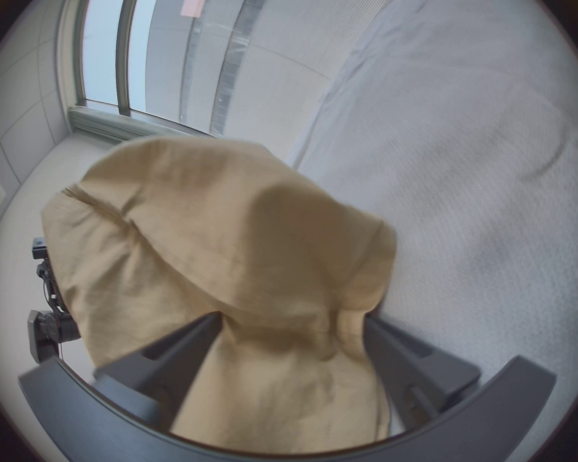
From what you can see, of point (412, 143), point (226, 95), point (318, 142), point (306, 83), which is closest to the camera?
point (412, 143)

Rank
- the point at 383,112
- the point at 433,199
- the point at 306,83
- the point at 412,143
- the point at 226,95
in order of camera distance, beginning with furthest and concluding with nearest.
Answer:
the point at 226,95, the point at 306,83, the point at 383,112, the point at 412,143, the point at 433,199

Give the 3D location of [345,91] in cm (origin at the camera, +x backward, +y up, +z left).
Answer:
(-30.3, 31.9, -13.0)

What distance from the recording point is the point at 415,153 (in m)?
0.088

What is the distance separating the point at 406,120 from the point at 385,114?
0.138 feet

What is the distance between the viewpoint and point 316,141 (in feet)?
1.211

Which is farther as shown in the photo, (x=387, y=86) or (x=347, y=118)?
(x=347, y=118)

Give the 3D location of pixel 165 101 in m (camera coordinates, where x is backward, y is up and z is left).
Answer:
(-0.946, 1.047, 1.003)

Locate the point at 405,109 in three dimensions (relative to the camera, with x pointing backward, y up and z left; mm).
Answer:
(-104, 102, -99)

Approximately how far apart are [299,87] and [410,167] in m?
1.114

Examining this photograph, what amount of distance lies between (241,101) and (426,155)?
4.177ft

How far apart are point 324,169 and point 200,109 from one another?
1342 mm

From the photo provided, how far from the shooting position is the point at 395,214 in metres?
0.094

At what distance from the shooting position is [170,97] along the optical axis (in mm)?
918

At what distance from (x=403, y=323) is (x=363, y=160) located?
14.2 cm

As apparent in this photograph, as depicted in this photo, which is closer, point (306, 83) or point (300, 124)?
point (306, 83)

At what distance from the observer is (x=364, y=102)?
0.187m

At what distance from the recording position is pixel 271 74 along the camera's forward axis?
78.4cm

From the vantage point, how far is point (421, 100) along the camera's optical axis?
0.287ft

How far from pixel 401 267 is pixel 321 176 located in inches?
7.65

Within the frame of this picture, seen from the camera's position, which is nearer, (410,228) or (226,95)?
(410,228)

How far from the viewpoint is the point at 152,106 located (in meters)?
0.967

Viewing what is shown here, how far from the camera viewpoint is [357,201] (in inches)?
5.41
